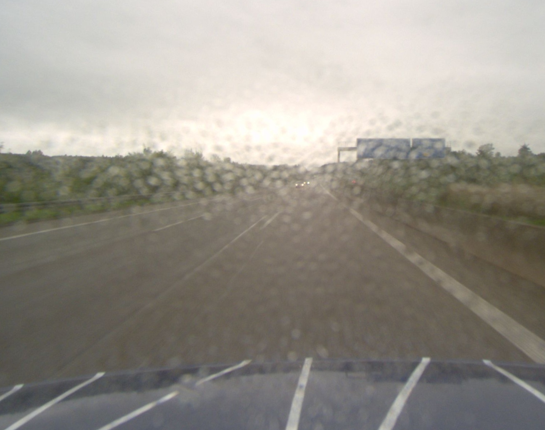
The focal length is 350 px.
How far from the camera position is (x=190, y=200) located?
107ft

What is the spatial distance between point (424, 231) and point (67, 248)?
979 centimetres

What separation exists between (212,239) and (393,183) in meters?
9.52

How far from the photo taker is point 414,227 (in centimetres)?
1017

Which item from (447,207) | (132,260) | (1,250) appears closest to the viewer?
(132,260)

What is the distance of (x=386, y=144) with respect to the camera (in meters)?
57.3

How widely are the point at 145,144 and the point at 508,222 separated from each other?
41299mm

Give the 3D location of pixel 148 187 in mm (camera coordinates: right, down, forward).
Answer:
(-12099, -2905, 36374)

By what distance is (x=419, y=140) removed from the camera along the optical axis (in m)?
56.4

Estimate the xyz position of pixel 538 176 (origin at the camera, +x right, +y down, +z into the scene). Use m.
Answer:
(37.72, -5.36, 44.67)

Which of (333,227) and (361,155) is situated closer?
(333,227)

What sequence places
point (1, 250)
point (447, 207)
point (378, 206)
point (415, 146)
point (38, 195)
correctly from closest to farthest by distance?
point (447, 207) → point (1, 250) → point (378, 206) → point (38, 195) → point (415, 146)

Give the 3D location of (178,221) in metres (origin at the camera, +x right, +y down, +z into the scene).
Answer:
(-4.01, 0.19, 15.99)

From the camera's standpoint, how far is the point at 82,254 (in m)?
9.16

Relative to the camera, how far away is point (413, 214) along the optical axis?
1059 centimetres

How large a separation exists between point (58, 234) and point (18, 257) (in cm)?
431

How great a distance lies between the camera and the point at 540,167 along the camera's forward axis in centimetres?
4449

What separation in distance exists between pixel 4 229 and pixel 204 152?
4854 cm

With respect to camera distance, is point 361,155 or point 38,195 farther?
point 361,155

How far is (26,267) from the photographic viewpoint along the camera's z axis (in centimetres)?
789

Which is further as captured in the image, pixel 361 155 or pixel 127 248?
pixel 361 155

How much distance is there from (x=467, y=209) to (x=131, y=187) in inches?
1207

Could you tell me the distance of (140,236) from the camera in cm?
1204
